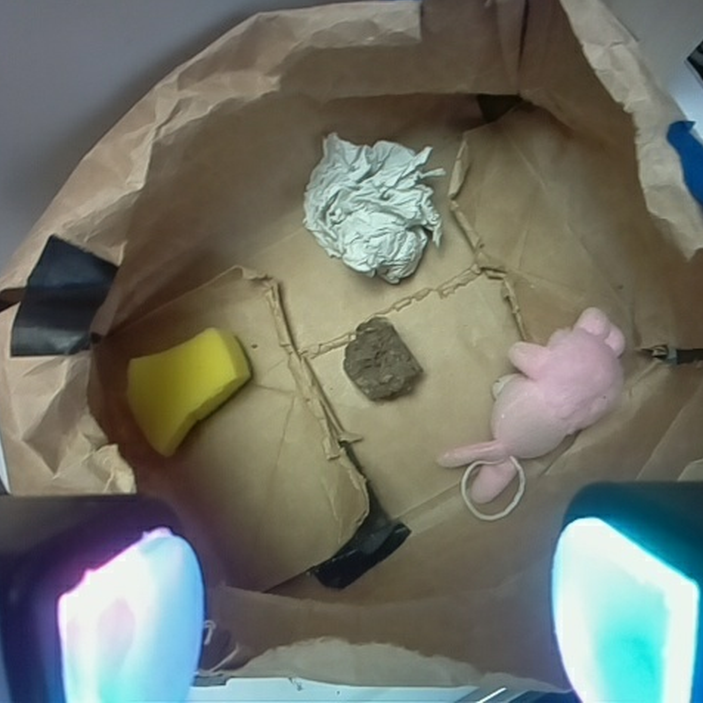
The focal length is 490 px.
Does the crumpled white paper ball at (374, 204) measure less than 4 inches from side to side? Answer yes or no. yes
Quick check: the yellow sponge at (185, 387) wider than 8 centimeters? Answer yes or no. no
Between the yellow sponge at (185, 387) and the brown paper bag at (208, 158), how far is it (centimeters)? approx. 10.2 centimeters
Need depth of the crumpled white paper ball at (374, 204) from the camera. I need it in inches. approx. 8.5 inches
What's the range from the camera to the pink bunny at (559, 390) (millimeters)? approx. 204 millimeters
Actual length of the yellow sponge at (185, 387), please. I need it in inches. approx. 2.3 inches
